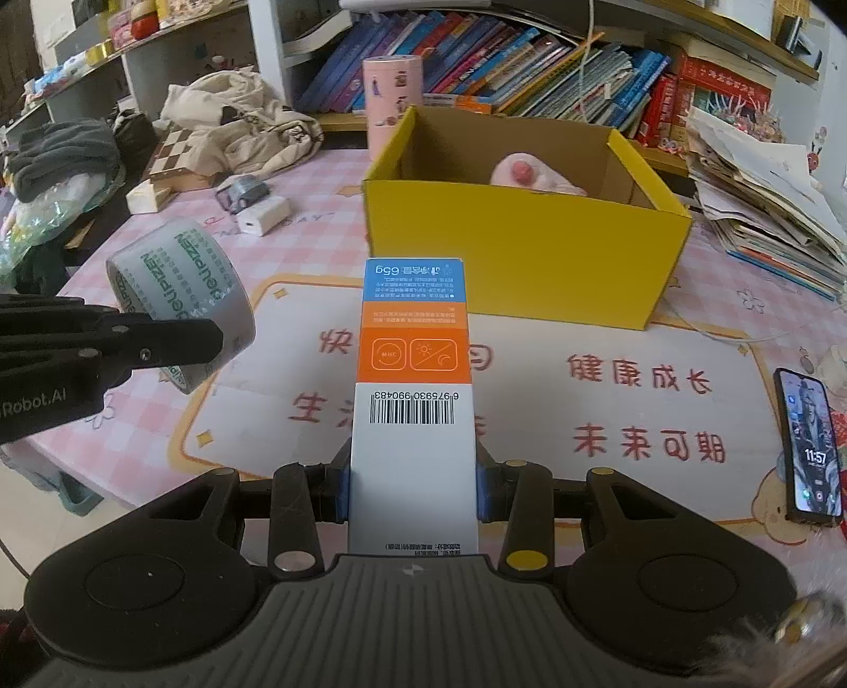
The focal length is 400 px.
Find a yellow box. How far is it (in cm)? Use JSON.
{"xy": [524, 254], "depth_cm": 27.7}
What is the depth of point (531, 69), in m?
0.507
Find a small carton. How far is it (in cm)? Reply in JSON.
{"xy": [413, 392], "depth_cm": 12.1}
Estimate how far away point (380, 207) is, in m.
0.265
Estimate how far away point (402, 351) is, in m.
0.127
